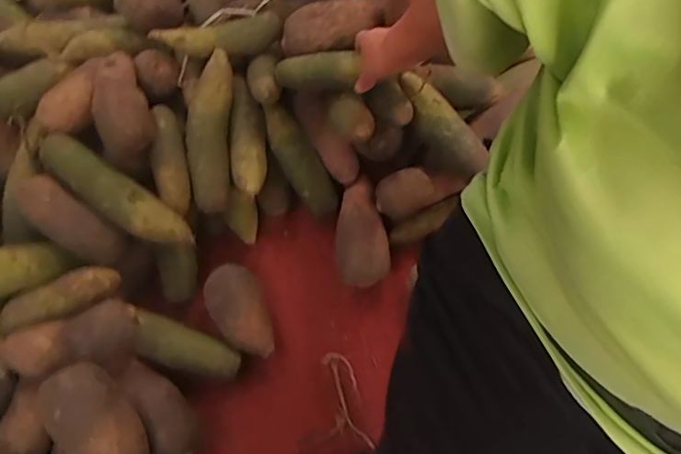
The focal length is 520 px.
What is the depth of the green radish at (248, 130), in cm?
75.9
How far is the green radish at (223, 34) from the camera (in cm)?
78.7
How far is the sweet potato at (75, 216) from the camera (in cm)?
67.9
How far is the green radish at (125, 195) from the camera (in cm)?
70.1
